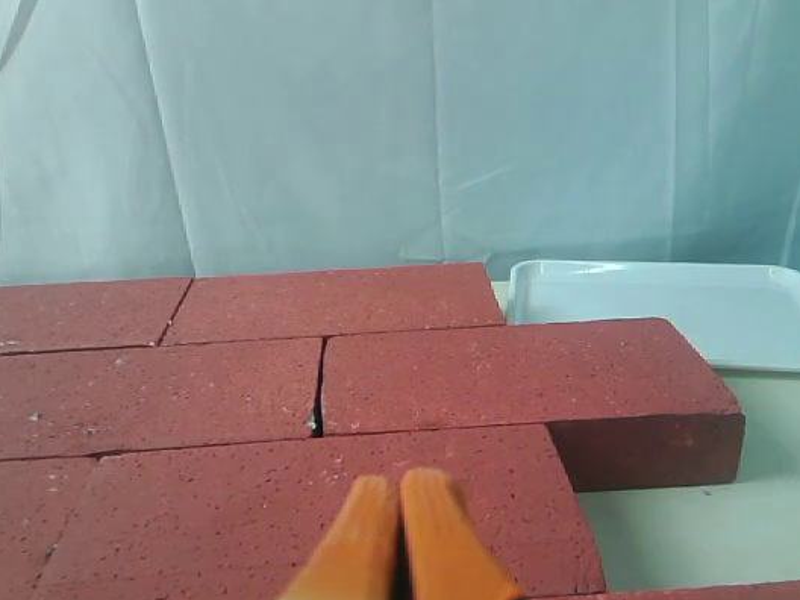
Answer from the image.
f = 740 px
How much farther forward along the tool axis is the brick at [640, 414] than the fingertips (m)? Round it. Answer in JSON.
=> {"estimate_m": 0.27}
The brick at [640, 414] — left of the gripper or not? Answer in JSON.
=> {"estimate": false}
